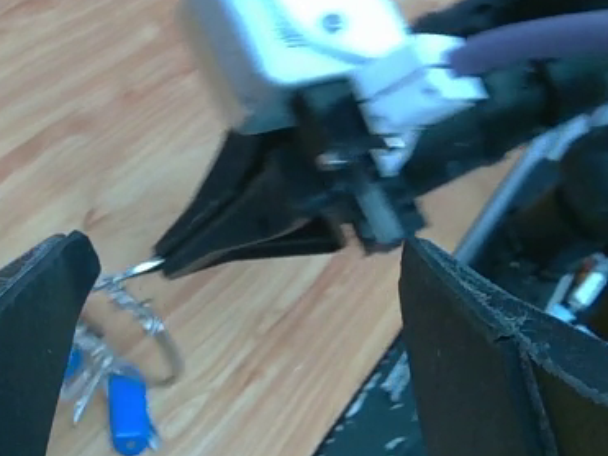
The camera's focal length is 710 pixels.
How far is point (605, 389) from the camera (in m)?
0.073
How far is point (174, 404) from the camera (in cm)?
42.1
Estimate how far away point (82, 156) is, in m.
0.483
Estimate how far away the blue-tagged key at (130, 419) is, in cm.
38.9
